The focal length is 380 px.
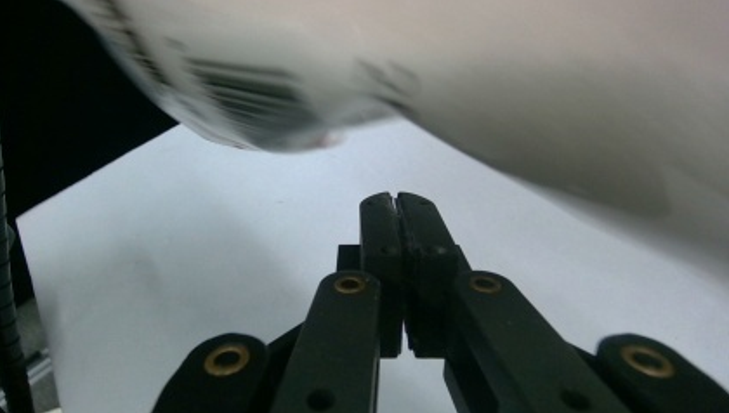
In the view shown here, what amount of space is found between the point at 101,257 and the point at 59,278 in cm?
2.9

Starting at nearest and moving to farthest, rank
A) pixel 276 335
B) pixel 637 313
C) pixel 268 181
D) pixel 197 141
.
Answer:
pixel 637 313
pixel 276 335
pixel 268 181
pixel 197 141

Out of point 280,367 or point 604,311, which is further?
point 604,311

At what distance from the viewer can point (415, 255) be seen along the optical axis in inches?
3.24

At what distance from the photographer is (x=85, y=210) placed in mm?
302

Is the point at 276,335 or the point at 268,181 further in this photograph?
the point at 268,181

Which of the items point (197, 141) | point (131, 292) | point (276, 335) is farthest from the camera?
point (197, 141)

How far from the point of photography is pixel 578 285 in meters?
0.178

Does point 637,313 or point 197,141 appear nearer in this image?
point 637,313

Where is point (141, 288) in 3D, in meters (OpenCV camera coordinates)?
(-0.139, 0.052, 0.234)

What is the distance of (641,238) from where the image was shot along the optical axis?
184mm

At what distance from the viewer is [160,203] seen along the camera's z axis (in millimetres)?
288

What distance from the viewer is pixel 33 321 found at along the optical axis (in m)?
0.235

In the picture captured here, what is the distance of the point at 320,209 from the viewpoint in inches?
9.79

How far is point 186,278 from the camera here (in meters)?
0.232

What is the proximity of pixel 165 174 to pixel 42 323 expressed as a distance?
5.22 inches

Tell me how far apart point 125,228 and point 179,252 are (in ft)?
0.207

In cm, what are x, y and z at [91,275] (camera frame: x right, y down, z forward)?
(-18.4, 4.6, 25.2)

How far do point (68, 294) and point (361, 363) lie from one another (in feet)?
0.896

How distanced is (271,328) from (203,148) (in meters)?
0.199

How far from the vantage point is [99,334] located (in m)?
0.218

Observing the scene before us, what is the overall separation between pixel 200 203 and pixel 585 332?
0.828ft

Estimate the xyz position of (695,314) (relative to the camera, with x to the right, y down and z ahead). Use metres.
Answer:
(0.139, 0.046, 0.158)
